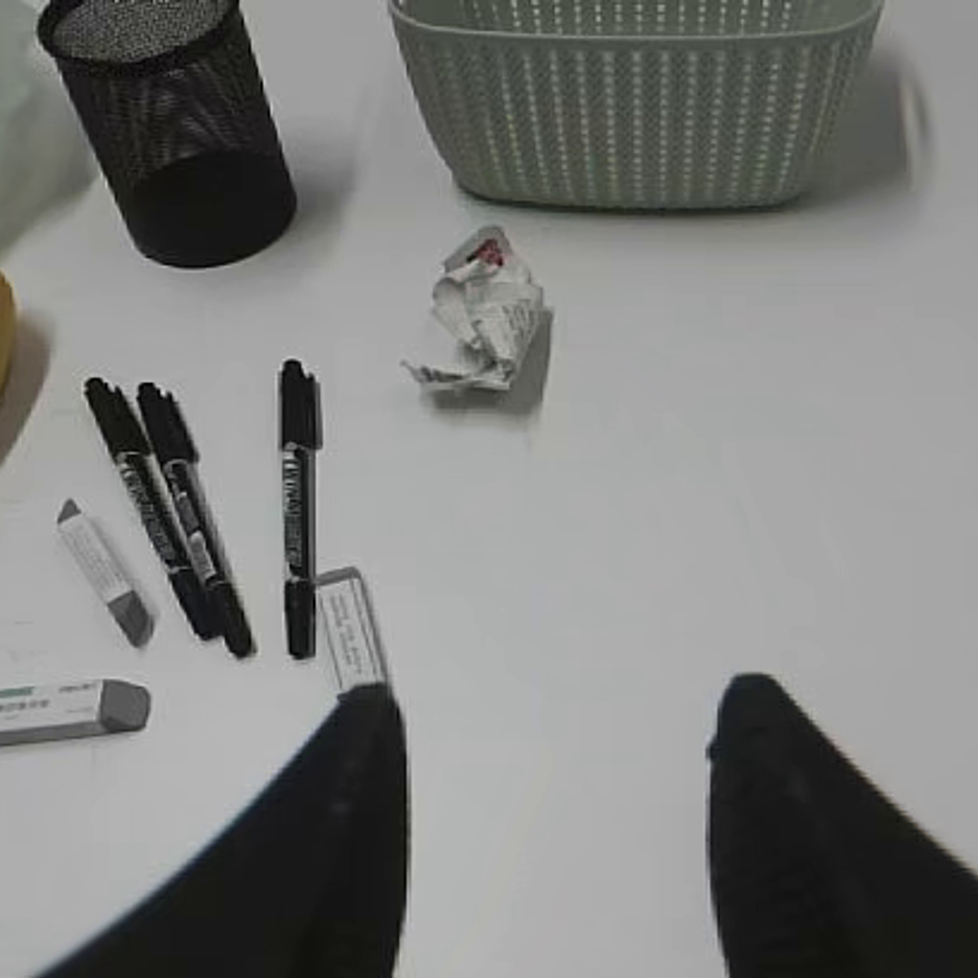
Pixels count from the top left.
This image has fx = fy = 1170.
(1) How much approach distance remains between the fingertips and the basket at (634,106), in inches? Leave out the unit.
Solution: 15.8
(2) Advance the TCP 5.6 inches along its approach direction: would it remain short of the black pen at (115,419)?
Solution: yep
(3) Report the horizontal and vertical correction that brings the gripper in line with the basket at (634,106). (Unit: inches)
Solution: 1.4 to the right / 1.3 up
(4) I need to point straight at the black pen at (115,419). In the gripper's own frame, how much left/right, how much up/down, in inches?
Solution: 6.4 to the left / 2.9 down
